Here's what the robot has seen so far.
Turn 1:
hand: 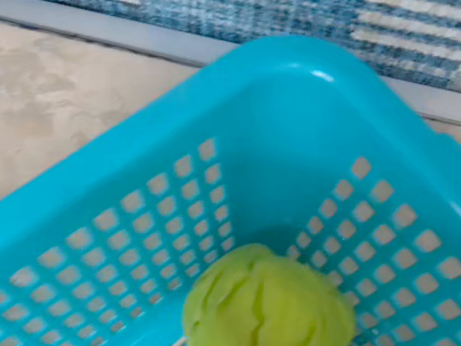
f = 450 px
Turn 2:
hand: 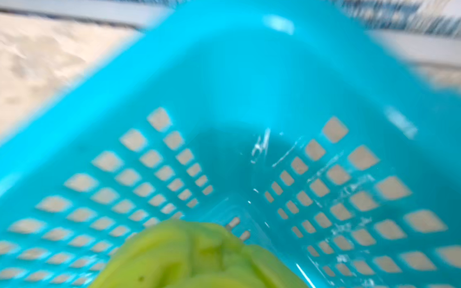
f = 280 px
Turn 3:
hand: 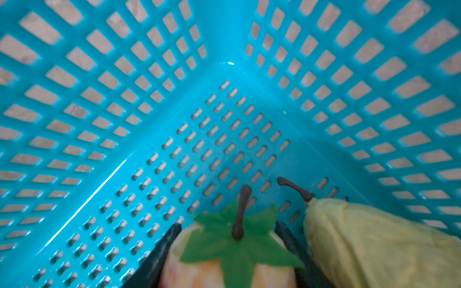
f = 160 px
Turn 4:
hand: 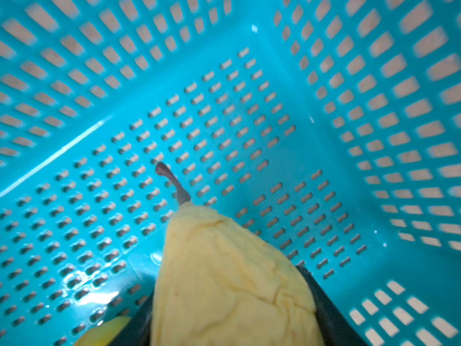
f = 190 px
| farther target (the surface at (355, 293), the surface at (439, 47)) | the surface at (355, 293) |
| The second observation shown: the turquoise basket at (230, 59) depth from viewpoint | 8.5 centimetres |
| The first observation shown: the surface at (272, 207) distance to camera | 19.9 centimetres |
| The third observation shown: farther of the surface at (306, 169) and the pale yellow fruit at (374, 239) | the surface at (306, 169) |
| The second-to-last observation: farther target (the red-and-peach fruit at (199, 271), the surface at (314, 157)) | the surface at (314, 157) |
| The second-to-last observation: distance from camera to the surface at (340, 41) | 7.1 centimetres |
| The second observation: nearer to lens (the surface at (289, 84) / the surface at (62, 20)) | the surface at (289, 84) |
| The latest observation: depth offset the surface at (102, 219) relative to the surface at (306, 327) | 8.2 centimetres |
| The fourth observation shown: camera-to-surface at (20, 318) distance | 14.4 centimetres |
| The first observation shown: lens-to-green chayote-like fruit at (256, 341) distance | 15.4 centimetres |
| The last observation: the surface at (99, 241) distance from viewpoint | 14.4 centimetres |
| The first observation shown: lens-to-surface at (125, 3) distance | 31.8 centimetres |
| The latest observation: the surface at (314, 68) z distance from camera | 12.0 centimetres |
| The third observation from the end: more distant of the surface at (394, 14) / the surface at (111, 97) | the surface at (394, 14) |
